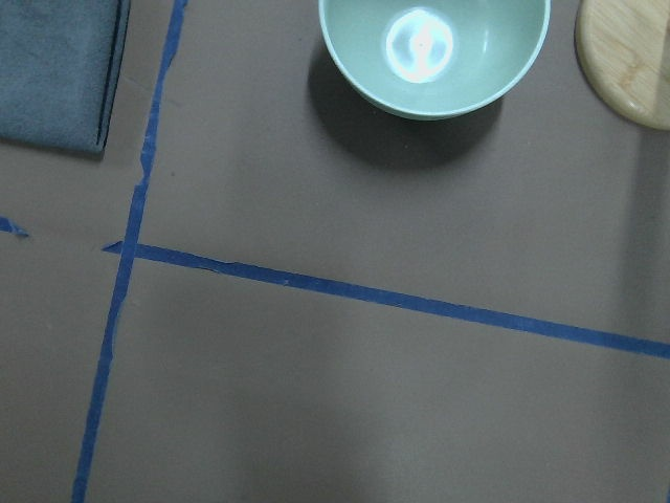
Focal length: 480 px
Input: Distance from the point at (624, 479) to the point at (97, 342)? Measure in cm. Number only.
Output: 37.7
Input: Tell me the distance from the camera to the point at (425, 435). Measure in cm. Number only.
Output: 33.4
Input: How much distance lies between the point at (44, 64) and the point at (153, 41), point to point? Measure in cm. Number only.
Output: 7.6
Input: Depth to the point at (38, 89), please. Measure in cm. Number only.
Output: 33.6
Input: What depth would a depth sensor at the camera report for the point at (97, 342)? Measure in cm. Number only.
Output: 34.0
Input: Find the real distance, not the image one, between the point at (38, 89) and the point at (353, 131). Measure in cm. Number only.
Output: 22.1
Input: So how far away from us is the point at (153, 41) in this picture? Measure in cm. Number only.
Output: 34.4
